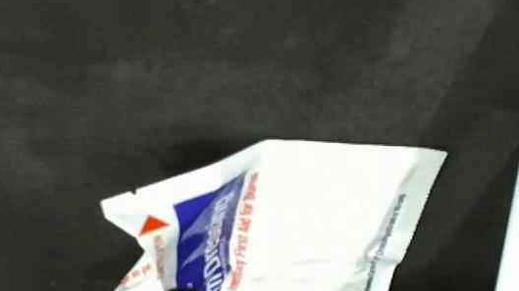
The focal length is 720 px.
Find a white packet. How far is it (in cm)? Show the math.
Position in the image: (279, 229)
Edge pixels: (128, 232), (415, 227)
Size in the image = sqrt((415 - 128)^2 + (232 - 227)^2) = 287 px
Actual size: about 12.4 cm
Depth = focal length * actual size / size in the image = 720 * 12.4 / 287 = 31.1 cm
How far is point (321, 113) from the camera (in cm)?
26.8
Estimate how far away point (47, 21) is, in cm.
23.2
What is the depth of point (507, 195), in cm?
31.0
